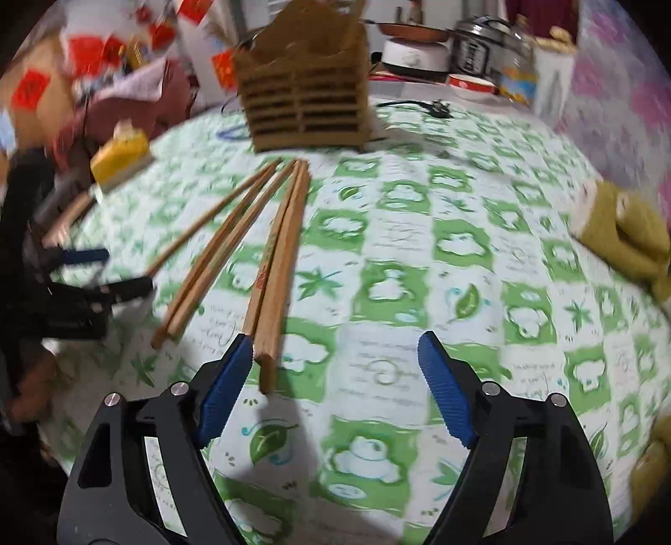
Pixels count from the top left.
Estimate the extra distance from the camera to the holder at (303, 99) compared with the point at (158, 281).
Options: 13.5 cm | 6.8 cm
6.8 cm
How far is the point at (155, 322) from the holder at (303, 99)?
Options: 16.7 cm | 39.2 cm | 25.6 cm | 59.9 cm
25.6 cm
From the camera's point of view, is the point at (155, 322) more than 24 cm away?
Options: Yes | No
No
